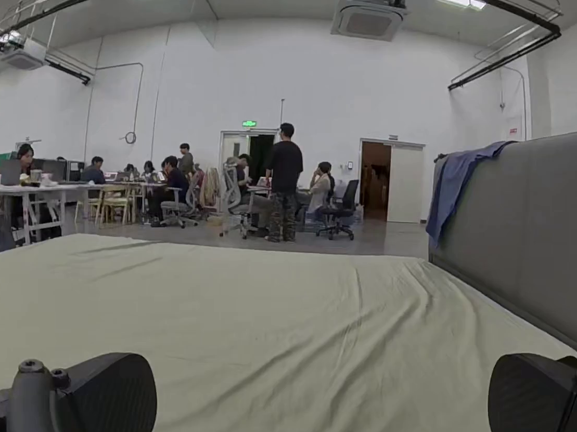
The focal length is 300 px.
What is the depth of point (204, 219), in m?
5.408
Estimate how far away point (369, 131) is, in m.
7.270
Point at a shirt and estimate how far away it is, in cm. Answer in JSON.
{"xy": [284, 160], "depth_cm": 398.5}
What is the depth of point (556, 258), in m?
0.570
